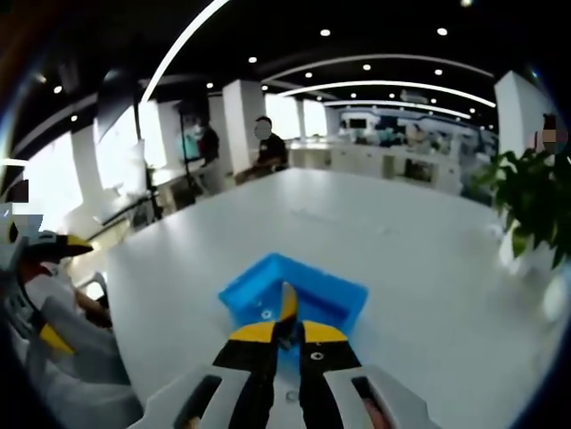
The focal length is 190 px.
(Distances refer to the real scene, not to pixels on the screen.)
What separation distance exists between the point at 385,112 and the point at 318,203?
566.9cm

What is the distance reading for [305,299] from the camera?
11.19 inches

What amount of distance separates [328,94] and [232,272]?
6082mm

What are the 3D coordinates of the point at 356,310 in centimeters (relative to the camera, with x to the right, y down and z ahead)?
(8.0, 9.8, 19.7)

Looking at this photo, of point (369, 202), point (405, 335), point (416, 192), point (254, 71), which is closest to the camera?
point (405, 335)

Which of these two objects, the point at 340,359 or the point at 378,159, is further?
the point at 378,159

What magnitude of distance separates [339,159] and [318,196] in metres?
2.109

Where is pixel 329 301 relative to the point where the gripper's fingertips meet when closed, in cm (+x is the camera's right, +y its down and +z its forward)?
(5.9, 5.1, 14.2)

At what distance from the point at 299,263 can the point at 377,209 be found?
0.406 m

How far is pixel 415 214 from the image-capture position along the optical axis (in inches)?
20.18

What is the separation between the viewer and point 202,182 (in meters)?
2.229

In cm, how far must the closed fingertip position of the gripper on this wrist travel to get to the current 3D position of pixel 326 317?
15.2

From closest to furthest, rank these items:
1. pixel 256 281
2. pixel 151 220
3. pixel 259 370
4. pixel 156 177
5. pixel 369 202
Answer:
1. pixel 259 370
2. pixel 256 281
3. pixel 369 202
4. pixel 151 220
5. pixel 156 177

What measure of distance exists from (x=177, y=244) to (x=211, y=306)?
0.278 metres

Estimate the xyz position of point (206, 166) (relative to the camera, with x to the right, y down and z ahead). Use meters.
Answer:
(-1.030, -0.765, 2.159)

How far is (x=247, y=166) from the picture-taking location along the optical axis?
13.146ft

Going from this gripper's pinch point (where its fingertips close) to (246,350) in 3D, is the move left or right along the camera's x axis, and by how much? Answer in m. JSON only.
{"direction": "left", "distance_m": 0.022}

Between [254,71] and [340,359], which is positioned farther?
[254,71]

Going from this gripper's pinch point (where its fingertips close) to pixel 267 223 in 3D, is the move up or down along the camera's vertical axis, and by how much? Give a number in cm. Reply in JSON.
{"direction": "up", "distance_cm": 7.1}

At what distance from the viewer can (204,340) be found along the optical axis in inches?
8.76

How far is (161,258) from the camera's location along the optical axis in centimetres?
41.8

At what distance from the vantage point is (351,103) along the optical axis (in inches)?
186.86

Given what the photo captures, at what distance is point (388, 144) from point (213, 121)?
4.456 metres

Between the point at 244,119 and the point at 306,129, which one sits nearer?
the point at 244,119

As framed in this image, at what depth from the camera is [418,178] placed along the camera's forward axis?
349.0cm

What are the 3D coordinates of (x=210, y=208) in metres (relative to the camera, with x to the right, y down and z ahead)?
(-0.307, -0.073, 0.702)

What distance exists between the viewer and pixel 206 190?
2298mm
